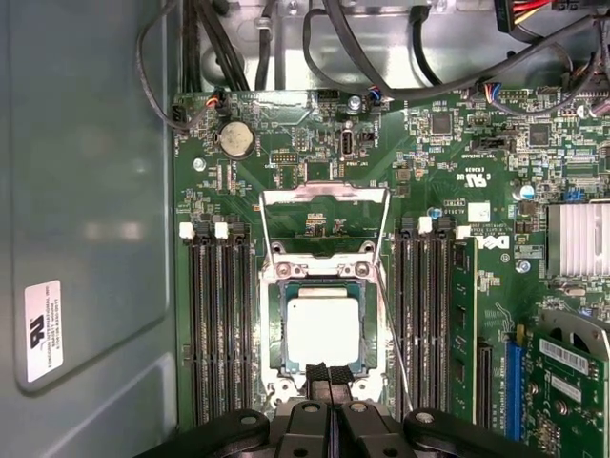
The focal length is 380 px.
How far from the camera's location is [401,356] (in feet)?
0.74

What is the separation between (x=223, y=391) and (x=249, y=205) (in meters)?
0.12

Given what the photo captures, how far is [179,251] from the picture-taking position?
0.757 ft

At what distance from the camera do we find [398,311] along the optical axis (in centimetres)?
22.7

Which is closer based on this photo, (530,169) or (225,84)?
(530,169)

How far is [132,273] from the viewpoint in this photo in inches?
7.30

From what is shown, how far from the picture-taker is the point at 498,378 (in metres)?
0.23

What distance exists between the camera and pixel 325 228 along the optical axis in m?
0.23

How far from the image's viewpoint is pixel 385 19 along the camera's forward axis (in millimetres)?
238

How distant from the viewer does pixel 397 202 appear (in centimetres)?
22.7

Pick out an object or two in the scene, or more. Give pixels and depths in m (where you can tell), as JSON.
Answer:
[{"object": "thin wire locking lever", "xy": [393, 329]}, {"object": "grey case wall", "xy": [87, 191], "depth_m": 0.148}, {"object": "cpu cover", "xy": [324, 190]}]

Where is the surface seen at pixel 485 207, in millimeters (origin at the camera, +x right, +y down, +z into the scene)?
(108, -16, 225)

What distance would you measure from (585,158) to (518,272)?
7.9 cm

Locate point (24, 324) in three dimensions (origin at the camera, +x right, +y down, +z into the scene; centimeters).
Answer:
(-8.7, 2.8, 11.5)

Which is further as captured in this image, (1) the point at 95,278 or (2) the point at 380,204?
(2) the point at 380,204

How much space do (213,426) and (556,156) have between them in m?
0.24

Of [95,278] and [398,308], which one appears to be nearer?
[95,278]

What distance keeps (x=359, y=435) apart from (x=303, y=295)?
0.13m
